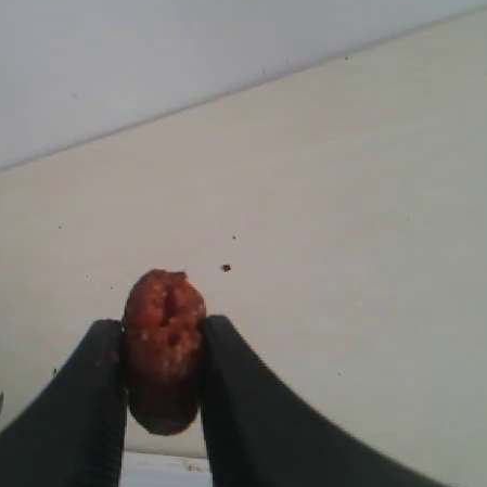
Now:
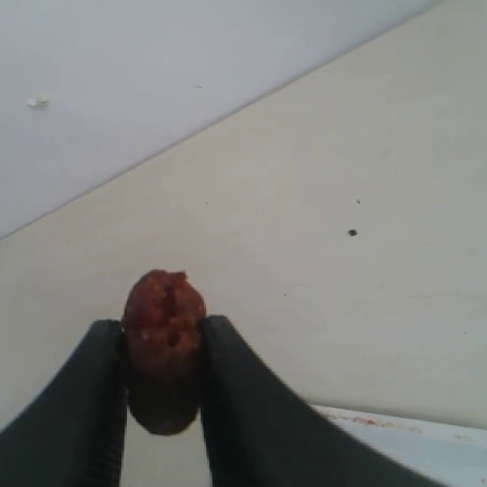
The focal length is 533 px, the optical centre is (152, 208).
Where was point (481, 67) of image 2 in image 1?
[357, 126]
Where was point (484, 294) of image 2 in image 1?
[357, 335]
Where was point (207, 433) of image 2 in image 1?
on the gripper
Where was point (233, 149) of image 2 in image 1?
[98, 173]
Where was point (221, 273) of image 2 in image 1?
[69, 306]
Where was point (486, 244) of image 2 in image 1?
[359, 286]
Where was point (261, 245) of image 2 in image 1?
[122, 276]
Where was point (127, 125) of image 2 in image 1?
out of view
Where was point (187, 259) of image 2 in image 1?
[26, 288]
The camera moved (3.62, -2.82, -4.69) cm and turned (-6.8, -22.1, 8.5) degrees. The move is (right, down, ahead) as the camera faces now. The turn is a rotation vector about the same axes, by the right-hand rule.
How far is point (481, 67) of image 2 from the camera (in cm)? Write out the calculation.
Match in image 1: (357, 126)
Lens distortion: small
With the camera's turn undone = (357, 126) rotated by (6.8, 22.1, -8.5) degrees = (638, -31)
Shift in x = 638 − 481 = 157 px
Pixels from centre = 638 − 152 = 486 px
Depth = (focal length × move right − pixels from centre × move ahead) ÷ shift = (533 × 3.62 − 486 × (-4.69)) ÷ 157 = (1929.46 − (-2279.34)) ÷ 157 = 4208.8 ÷ 157 = 26.8 cm
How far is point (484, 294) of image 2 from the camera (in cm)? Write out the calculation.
Match in image 1: (357, 335)
Lens distortion: small
With the camera's turn undone = (357, 335) rotated by (6.8, 22.1, -8.5) degrees = (661, 238)
Shift in x = 661 − 484 = 177 px
Pixels from centre = 661 − 152 = 509 px
Depth = (focal length × move right − pixels from centre × move ahead) ÷ shift = (533 × 3.62 − 509 × (-4.69)) ÷ 177 = (1929.46 − (-2387.21)) ÷ 177 = 4316.67 ÷ 177 = 24.4 cm
